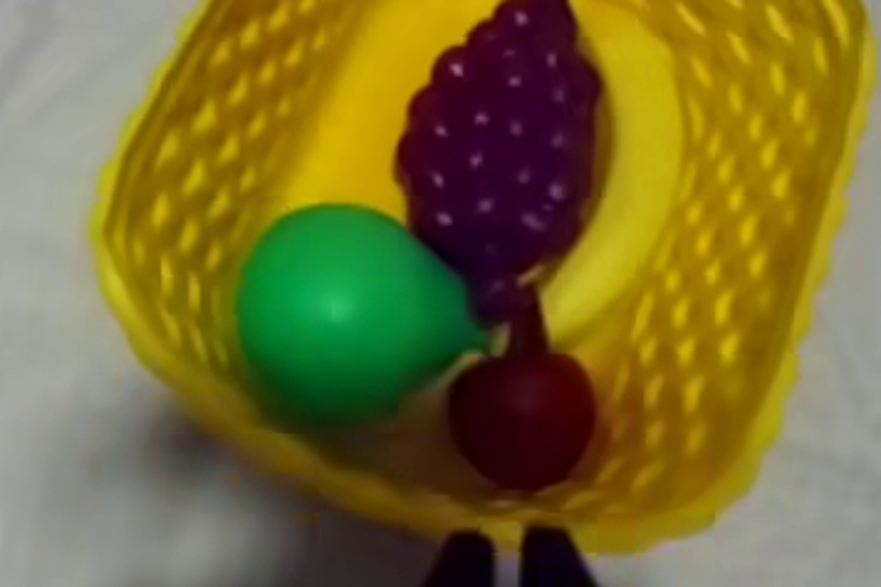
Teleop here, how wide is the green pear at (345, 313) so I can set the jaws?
65 mm.

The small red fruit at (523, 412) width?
45 mm.

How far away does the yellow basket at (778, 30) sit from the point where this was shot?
299 mm.

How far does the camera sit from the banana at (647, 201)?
315 mm.

